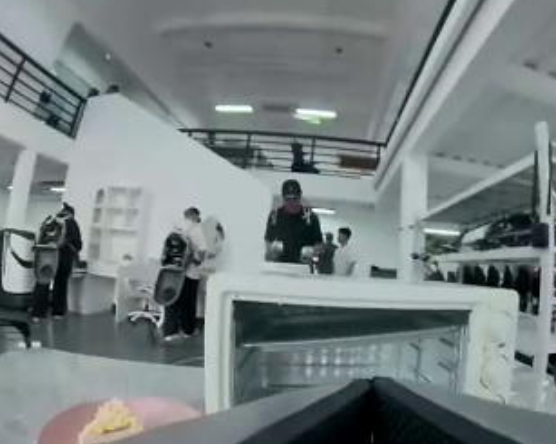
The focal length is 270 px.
Prompt: Point to a toaster oven.
Response: (355, 341)

Prompt: Camera distance of point (450, 374)? Measure in m.
Response: 0.32

